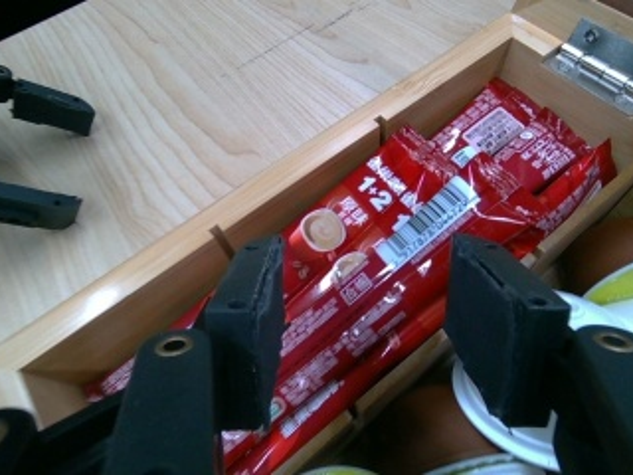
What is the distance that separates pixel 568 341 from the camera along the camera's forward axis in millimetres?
69

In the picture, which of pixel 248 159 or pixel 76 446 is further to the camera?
pixel 248 159

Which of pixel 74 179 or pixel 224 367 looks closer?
pixel 224 367

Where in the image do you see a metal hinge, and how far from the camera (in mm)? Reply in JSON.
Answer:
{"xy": [614, 64], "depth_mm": 152}

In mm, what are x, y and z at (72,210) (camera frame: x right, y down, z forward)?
(-126, -14, 226)

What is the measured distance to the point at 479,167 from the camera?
0.14 meters

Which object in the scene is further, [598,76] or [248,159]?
[248,159]

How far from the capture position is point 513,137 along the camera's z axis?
0.17 m

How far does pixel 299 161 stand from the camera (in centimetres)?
14.9

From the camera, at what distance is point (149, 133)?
26.6cm

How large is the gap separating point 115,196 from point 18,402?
0.14 metres

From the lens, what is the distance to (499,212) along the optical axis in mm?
138

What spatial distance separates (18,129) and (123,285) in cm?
21.6

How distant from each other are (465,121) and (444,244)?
0.06 meters

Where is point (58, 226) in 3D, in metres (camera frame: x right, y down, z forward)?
(-0.136, -0.006, 0.230)

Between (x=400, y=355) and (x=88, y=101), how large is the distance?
0.872ft

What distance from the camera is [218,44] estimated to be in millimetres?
299

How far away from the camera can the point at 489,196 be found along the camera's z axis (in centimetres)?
14.0
